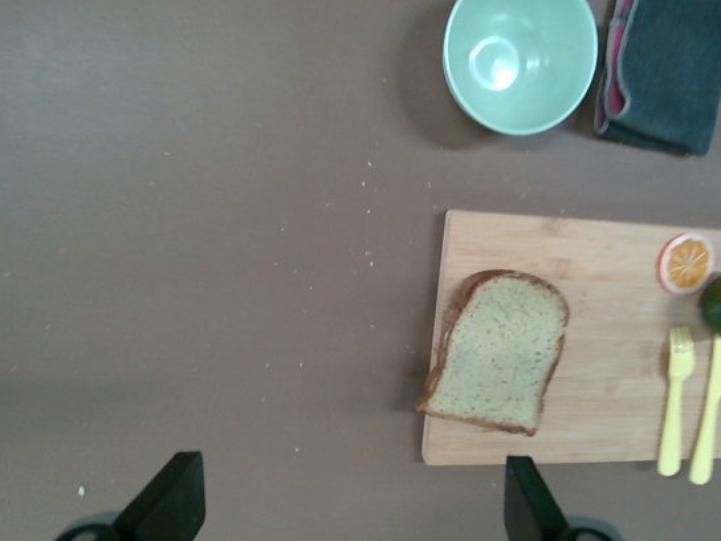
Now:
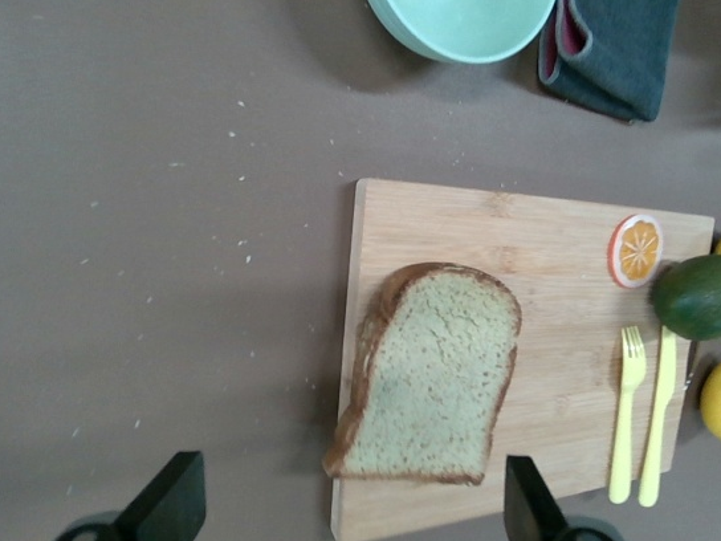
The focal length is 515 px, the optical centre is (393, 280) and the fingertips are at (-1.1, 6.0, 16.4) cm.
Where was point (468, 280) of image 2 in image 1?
[524, 283]
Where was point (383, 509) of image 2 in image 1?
[459, 444]
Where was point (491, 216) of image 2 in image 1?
[548, 236]
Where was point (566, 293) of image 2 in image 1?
[616, 296]
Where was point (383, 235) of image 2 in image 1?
[463, 250]
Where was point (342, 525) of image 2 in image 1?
[428, 451]
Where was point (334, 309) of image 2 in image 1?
[428, 299]
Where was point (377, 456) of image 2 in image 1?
[452, 403]
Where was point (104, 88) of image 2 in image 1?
[289, 160]
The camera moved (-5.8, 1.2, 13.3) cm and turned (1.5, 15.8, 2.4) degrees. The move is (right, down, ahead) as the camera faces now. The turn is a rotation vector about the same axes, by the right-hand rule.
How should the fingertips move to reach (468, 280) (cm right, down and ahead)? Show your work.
Same point in image 1: (524, 283)
Lens distortion: small
Corrected for the turn = (524, 283) rotated by (-1.5, -15.8, -2.4) degrees = (380, 294)
Shift in x = 380 - 468 = -88 px
Pixels from centre = 380 - 393 = -13 px
Depth = (focal length * move right - pixels from centre * move ahead) / shift = (515 * (-5.8) - (-13) * 13.3) / (-88) = (-2987 - (-172.9)) / (-88) = -2814.1 / (-88) = 32.0 cm
Right of the camera = (x - centre x) * depth / focal length = (468 - 393) * 32.0 / 515 = 4.7 cm
Down from the camera = (y - centre y) * depth / focal length = (280 - 280) * 32.0 / 515 = 0.0 cm
From the fingertips = (right, down, depth) - fingertips = (4.7, 0.0, 32.0) - (-1.1, 6.0, 16.4) = (5.8, -6.0, 15.6) cm
Between the fingers? no
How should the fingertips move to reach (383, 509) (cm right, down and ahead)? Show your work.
Same point in image 1: (459, 444)
Lens distortion: small
Corrected for the turn = (459, 444) rotated by (-1.5, -15.8, -2.4) degrees = (323, 459)
Shift in x = 323 - 383 = -60 px
Pixels from centre = 323 - 393 = -70 px
Depth = (focal length * move right - pixels from centre * move ahead) / shift = (515 * (-5.8) - (-70) * 13.3) / (-60) = (-2987 - (-931)) / (-60) = -2056 / (-60) = 34.3 cm
Right of the camera ~ -0.6 cm
Down from the camera ~ 15.4 cm
From the fingertips = (right, down, depth) - fingertips = (-0.6, 15.4, 34.3) - (-1.1, 6.0, 16.4) = (0.5, 9.4, 17.9) cm
Between the fingers? no
